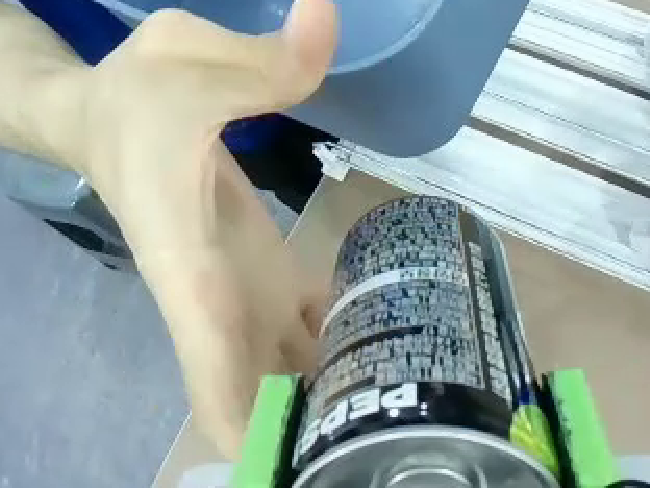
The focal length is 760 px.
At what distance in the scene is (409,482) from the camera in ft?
0.376

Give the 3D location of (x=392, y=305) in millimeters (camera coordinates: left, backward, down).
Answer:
(-13, -144, 12)

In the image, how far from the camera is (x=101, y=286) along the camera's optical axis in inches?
69.14

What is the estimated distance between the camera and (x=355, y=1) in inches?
14.78

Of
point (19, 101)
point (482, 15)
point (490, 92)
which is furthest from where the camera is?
point (490, 92)

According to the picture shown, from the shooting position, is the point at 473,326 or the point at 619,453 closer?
the point at 473,326

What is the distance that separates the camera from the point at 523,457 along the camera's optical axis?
0.110 m

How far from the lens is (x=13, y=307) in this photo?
182.9 cm

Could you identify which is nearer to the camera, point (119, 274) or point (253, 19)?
point (253, 19)

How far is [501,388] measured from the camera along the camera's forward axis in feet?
0.402

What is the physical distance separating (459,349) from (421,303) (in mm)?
16

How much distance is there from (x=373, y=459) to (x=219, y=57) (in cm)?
15.9

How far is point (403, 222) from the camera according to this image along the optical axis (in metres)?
0.177

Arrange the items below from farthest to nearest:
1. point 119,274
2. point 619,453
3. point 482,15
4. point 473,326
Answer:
point 119,274 → point 619,453 → point 482,15 → point 473,326

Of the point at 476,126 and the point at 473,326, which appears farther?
the point at 476,126

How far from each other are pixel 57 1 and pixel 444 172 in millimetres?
328

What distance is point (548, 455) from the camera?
116mm

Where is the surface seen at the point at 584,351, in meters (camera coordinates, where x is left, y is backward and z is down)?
(-0.185, -0.517, 0.080)

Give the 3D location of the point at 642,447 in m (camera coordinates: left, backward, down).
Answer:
(-0.220, -0.485, 0.148)

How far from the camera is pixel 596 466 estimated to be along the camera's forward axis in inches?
4.51

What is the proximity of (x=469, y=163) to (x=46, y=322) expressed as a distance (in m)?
1.472

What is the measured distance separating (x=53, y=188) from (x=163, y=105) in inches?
47.54

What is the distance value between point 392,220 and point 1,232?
1.950 metres
